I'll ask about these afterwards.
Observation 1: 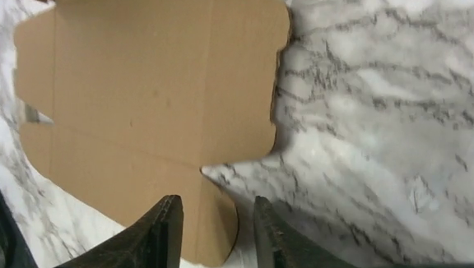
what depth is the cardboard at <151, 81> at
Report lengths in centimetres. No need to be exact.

~20 cm

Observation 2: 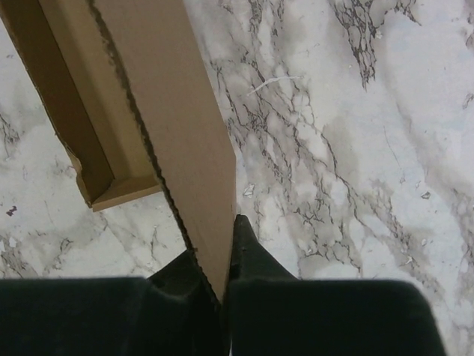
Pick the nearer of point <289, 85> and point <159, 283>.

point <159, 283>

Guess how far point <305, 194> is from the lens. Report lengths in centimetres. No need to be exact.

~26 cm

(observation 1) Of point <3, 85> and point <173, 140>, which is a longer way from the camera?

point <3, 85>

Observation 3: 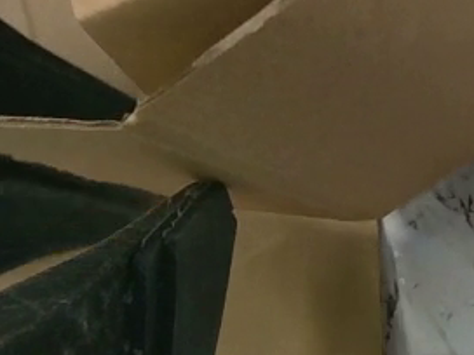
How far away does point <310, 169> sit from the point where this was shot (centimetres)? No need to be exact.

~15 cm

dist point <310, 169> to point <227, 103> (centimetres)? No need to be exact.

~3 cm

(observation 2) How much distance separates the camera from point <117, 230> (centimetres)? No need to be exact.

~26 cm

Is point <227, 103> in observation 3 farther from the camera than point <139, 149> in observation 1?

nope

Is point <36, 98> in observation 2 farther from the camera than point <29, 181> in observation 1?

nope

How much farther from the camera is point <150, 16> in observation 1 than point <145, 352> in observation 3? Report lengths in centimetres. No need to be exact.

9 cm

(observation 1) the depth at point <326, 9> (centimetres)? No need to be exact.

~13 cm

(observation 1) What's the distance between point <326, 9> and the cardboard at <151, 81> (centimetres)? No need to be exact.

~11 cm

